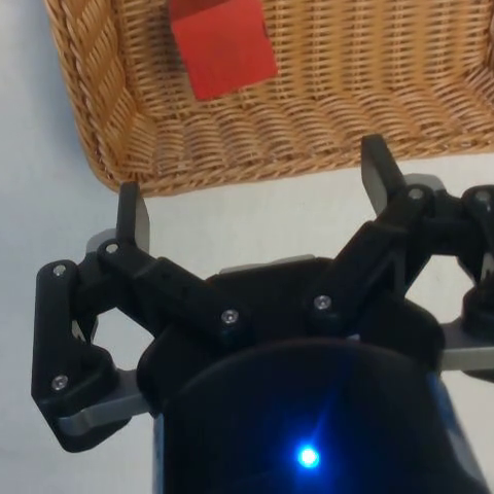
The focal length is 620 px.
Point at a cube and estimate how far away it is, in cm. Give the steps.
Pixel: (221, 43)
Endpoints: (179, 52), (265, 31)
Apparent span = sqrt((265 - 179)^2 + (52 - 31)^2) = 89 px
Physical span ≈ 4.8 cm
Depth = focal length * physical span / apparent span = 620 * 4.8 / 89 = 33.4 cm
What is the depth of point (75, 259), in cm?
51.9
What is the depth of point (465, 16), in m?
0.403
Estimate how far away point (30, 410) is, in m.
0.638
